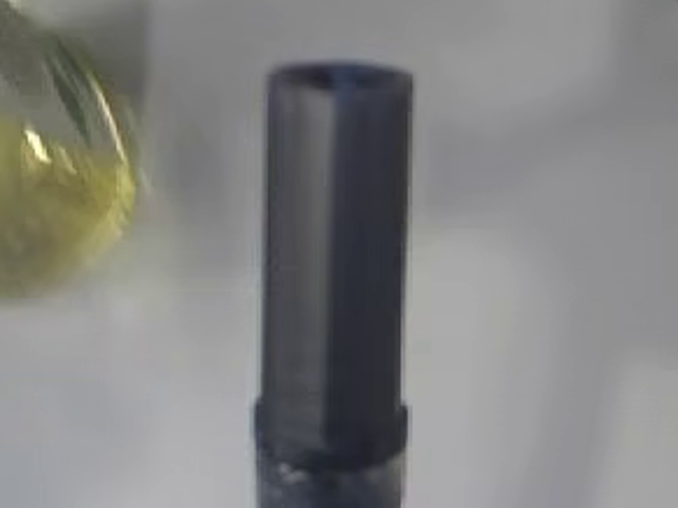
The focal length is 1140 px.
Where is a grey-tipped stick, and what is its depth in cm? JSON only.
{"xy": [336, 117], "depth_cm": 8.9}
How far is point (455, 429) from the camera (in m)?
0.27
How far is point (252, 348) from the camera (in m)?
0.28
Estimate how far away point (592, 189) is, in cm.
25.7
